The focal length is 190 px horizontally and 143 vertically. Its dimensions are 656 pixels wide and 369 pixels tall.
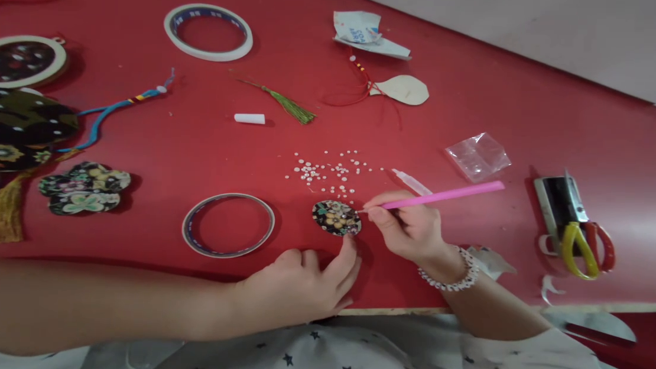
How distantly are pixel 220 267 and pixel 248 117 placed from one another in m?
0.215

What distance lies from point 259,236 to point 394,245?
5.45 inches

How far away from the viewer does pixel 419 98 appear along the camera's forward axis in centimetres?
29.2

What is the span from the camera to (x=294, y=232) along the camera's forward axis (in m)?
0.205

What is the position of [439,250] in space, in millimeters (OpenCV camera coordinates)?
(109, 86, 183)

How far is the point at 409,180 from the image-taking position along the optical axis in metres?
0.252

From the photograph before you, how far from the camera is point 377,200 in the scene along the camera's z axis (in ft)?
0.598

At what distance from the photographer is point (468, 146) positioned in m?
0.296

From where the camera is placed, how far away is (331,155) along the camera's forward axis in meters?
0.237

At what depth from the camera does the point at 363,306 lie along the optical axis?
0.212m

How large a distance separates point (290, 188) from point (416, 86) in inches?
11.21

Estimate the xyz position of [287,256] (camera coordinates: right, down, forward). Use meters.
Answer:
(-0.038, 0.089, 0.170)

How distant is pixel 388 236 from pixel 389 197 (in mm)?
50

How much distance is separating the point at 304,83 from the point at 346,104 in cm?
6.4

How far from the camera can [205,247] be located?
182mm

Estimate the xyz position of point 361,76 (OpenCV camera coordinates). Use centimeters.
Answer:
(4.7, -20.2, 27.2)

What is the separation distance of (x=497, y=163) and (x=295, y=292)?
1.199 feet

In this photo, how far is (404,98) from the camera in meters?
0.287
